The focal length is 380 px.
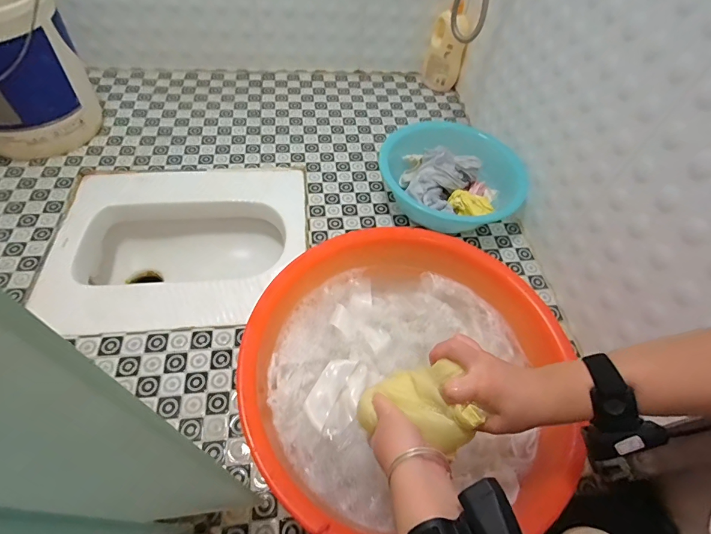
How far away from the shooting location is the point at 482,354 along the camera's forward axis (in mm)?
420

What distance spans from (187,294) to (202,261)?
20.5cm

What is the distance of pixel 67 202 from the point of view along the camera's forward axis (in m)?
0.829

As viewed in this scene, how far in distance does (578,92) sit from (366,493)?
725 millimetres

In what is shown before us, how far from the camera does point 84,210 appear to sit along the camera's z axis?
0.822 m

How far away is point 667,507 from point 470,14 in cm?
105.4

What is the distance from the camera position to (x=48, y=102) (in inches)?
32.46

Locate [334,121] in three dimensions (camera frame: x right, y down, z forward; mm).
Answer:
(-57, -401, 1062)

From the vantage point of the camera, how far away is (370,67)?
1149mm

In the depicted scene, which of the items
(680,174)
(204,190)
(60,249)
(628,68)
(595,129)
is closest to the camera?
(680,174)

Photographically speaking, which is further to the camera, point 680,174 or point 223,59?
point 223,59

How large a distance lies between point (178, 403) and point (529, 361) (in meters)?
0.565

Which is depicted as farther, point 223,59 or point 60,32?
point 223,59

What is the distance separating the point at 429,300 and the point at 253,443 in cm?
36.5

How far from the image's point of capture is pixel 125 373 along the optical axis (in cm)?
63.1

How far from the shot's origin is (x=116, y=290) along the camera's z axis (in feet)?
2.393

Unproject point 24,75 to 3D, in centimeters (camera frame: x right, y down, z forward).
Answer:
(-65.6, -37.9, 76.2)

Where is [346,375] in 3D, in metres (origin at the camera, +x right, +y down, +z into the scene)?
(-0.014, 0.161, 0.571)

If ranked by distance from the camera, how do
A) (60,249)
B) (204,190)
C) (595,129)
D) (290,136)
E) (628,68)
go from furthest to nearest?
(290,136)
(204,190)
(60,249)
(595,129)
(628,68)

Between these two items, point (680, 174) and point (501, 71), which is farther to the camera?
point (501, 71)

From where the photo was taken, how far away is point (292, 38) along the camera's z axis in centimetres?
105.7

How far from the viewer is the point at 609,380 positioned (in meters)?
0.373

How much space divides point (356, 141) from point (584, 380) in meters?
0.807
